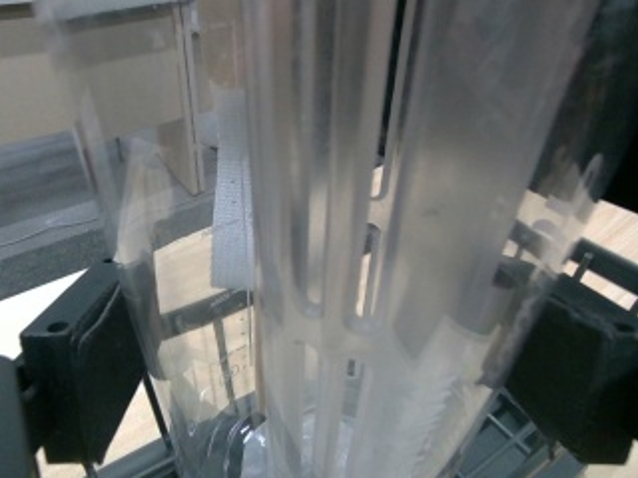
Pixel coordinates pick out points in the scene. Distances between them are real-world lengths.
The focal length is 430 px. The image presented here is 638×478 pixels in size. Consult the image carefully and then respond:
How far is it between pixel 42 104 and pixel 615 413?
4.955 ft

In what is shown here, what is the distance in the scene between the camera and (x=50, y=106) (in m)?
1.238

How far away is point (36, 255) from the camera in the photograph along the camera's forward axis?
1320 millimetres

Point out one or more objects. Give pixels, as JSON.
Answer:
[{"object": "cup", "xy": [355, 230]}]

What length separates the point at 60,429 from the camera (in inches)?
2.56

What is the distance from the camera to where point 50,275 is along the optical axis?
1.251 metres

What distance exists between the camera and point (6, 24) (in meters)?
1.069

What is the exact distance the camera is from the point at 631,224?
0.376 m

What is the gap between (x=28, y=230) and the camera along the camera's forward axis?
1.422 m

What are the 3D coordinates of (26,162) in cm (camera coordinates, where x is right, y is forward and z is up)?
(-130.1, 180.7, 34.3)

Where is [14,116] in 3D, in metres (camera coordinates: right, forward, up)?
(-0.901, 1.198, 0.364)

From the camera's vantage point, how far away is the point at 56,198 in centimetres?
159.0
